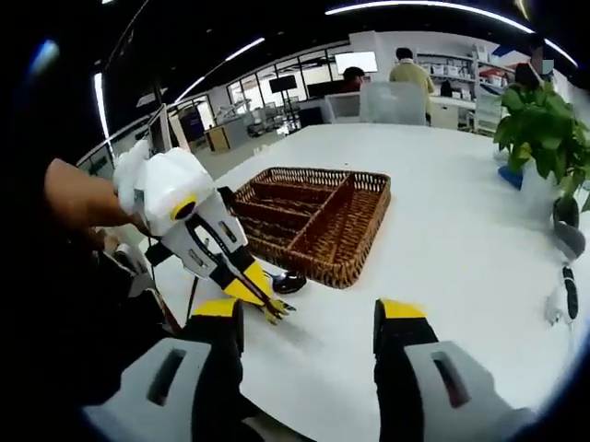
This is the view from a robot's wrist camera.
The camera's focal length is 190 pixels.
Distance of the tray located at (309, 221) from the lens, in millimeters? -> 321 millimeters
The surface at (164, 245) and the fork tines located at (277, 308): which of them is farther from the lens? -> The fork tines located at (277, 308)
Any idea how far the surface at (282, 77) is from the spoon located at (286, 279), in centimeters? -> 452.9 centimeters
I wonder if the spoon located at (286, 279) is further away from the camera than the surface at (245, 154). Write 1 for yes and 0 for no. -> 0
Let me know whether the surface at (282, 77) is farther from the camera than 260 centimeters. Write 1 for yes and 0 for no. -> 1
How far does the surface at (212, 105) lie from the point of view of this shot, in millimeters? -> 5405 millimeters
